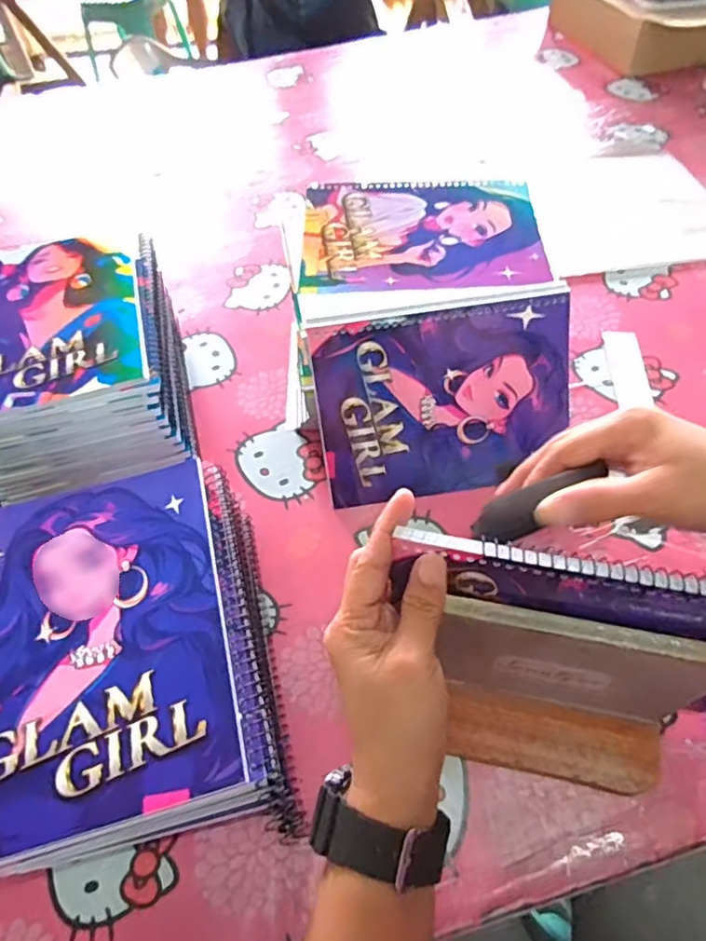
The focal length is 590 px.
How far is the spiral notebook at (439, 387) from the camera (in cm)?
46.1
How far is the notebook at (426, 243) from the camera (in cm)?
49.5
